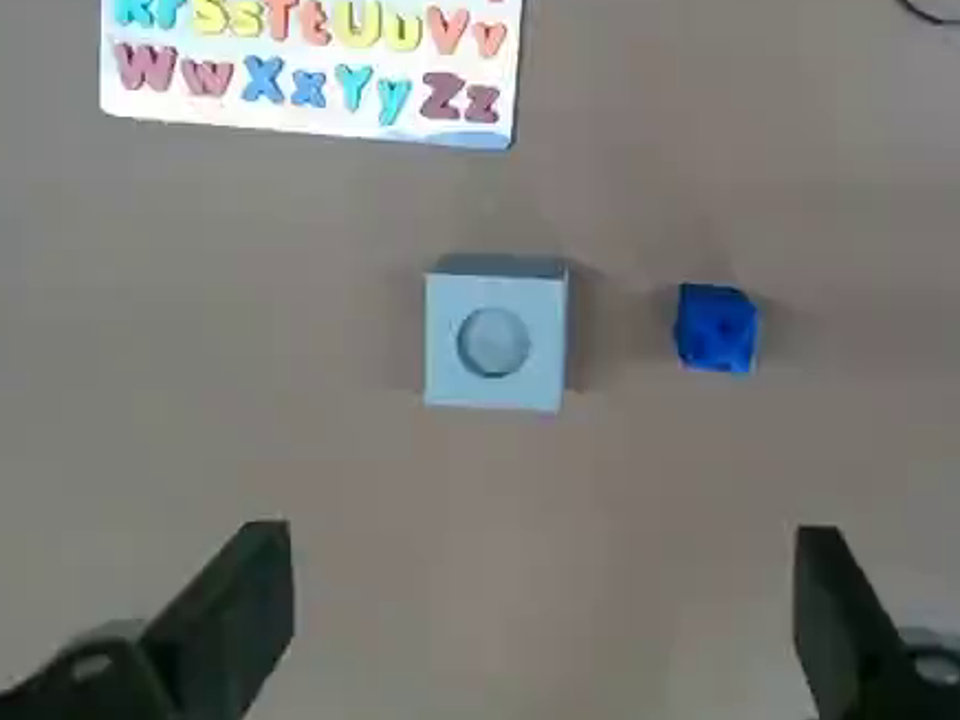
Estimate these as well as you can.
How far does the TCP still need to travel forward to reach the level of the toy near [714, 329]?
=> 40.6 cm from the fingertips.
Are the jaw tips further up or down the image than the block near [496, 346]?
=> In the image, the jaw tips appear further down.
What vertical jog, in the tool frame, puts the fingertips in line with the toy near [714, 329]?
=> Go 4.6 cm down.
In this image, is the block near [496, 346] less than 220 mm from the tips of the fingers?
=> No
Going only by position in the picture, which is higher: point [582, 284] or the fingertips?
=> Point [582, 284] is higher in the picture.
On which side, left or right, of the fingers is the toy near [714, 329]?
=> For the toy near [714, 329], it's right.
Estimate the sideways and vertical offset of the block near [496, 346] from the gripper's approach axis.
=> You'd move 6.5 cm left and 6.1 cm down.
